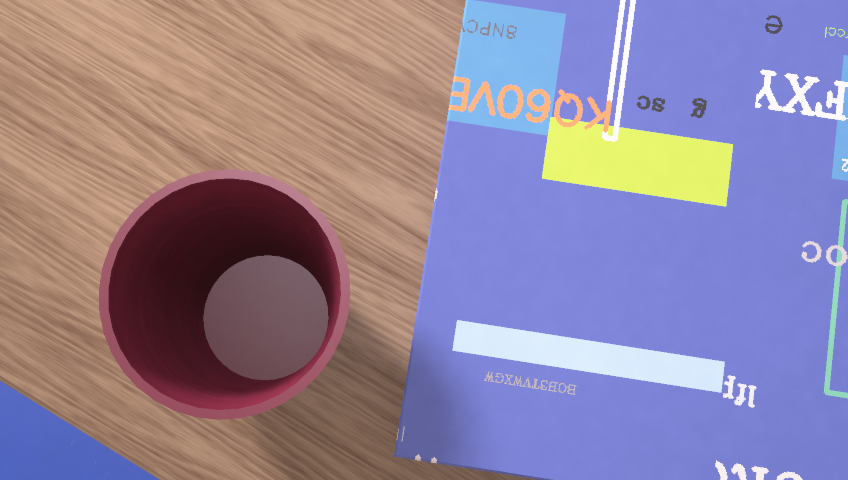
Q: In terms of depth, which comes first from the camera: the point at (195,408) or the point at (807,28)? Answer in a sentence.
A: The point at (195,408) is nearer.
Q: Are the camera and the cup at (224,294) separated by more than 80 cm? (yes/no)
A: no
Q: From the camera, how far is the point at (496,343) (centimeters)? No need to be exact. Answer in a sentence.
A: I'd estimate 38 cm.
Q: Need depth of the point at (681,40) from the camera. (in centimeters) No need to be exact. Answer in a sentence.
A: I'd estimate 40 cm.
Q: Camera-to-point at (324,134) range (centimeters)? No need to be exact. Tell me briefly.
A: 45 cm, roughly.
